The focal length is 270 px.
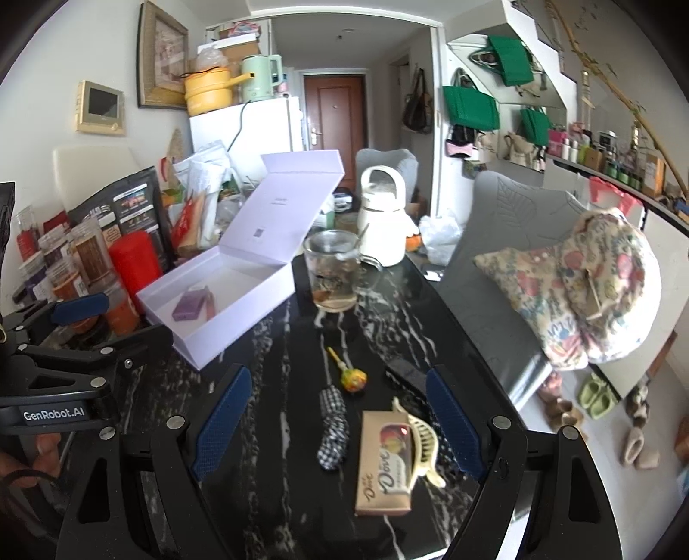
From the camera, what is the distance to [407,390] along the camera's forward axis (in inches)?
11.70

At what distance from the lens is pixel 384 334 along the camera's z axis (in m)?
0.38

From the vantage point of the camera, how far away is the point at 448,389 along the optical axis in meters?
0.09

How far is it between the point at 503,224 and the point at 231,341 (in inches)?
23.17

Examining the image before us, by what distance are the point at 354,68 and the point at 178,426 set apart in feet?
13.85

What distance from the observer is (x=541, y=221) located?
408 millimetres

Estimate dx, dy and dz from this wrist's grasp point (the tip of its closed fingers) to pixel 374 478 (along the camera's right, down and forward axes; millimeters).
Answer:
(29, 117, 52)

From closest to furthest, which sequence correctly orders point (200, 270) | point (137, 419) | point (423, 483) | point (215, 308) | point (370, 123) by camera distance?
point (423, 483) < point (137, 419) < point (215, 308) < point (200, 270) < point (370, 123)

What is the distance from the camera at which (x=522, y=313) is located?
0.35 meters

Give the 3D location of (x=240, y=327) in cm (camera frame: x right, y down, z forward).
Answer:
(-15.1, 5.1, 38.6)

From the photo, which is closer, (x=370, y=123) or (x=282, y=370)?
(x=282, y=370)

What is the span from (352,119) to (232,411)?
4.24 metres

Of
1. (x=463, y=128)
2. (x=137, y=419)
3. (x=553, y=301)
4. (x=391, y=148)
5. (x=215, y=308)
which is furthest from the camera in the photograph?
(x=391, y=148)

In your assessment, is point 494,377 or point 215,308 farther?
point 215,308

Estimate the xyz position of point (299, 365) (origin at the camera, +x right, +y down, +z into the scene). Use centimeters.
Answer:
(-5.2, 9.4, 34.1)

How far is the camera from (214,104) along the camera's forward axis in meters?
0.85

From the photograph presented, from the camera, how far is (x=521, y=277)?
358 mm

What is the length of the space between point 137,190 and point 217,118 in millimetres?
724

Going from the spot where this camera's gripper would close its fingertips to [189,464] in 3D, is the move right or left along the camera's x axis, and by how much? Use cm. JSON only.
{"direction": "left", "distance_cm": 4.6}

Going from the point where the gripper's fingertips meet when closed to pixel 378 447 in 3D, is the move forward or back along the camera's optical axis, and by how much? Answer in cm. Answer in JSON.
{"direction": "forward", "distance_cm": 7.6}

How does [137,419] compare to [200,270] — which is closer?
[137,419]

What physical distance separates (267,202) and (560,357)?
63.8cm

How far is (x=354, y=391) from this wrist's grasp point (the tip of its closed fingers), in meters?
0.18

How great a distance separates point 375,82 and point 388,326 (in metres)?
3.85

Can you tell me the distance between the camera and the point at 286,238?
47.4 cm

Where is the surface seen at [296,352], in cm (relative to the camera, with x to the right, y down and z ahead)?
(-5.9, 8.1, 36.1)

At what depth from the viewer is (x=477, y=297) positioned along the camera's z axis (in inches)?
21.20
